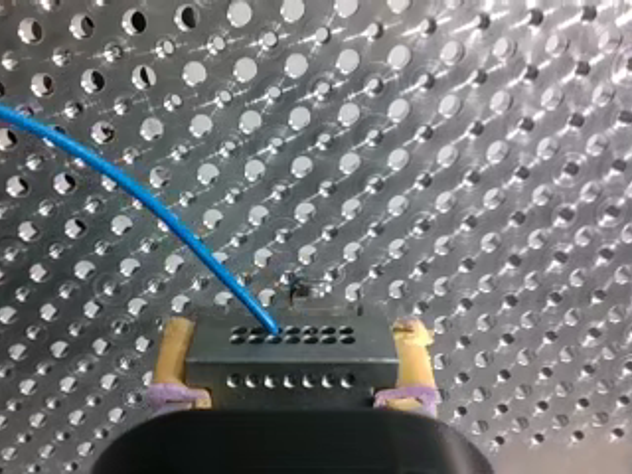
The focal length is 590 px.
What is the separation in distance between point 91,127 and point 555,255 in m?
0.24

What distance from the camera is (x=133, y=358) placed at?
326 mm

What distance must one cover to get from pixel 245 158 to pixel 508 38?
127 mm

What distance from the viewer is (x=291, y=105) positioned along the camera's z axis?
275 mm

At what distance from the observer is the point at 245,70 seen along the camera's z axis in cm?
26.8

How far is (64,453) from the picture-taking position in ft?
1.14

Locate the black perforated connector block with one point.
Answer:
(291,346)

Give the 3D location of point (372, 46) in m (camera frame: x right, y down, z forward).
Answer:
(0.024, -0.083, 0.264)

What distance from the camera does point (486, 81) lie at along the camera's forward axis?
10.73 inches

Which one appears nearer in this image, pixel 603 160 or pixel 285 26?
pixel 285 26

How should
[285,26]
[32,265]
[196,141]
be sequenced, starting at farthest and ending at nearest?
[32,265] → [196,141] → [285,26]

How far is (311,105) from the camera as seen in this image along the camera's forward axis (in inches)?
10.83

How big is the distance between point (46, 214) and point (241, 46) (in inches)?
5.07

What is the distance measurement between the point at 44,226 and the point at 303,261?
0.433 ft

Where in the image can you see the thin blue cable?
[97,160]

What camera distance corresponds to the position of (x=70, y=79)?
0.27 m

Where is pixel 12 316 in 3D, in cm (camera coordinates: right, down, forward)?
(-16.4, 4.3, 31.5)

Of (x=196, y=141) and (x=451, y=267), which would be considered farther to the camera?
(x=451, y=267)

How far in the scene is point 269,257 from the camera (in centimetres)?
30.6
